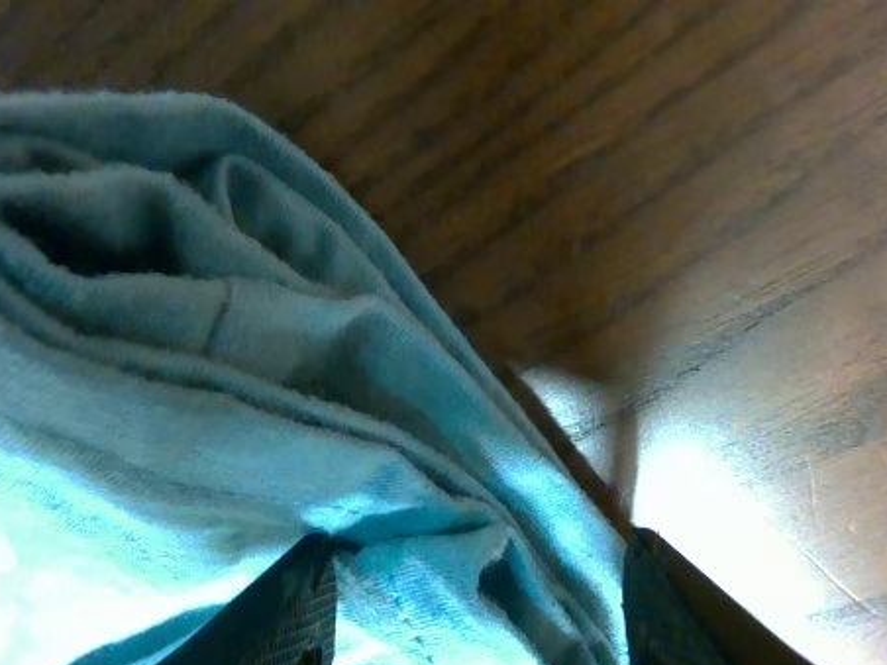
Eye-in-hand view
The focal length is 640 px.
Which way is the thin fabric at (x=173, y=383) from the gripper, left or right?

For alignment with the thin fabric, the direction of travel is left.

